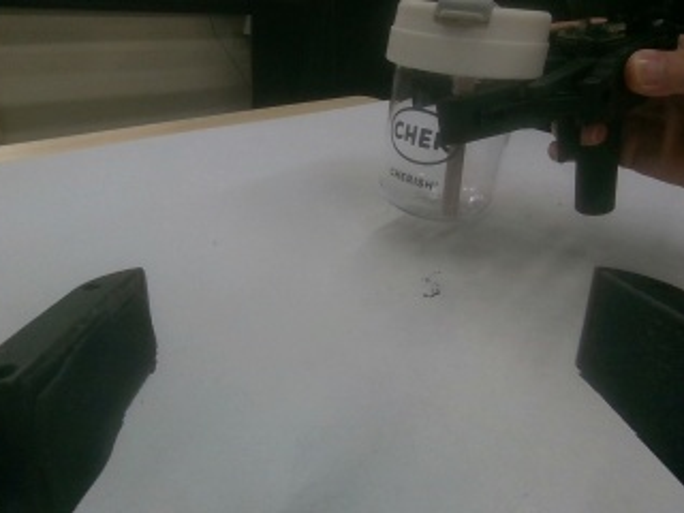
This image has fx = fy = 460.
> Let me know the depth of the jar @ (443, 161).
257 mm.
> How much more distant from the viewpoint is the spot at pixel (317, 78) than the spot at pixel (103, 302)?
1351 mm.
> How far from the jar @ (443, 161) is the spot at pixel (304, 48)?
1331 mm.
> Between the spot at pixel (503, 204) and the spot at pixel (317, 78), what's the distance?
1183 mm.
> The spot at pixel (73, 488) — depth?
63 mm.
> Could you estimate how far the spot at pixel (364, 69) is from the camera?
1260 mm.
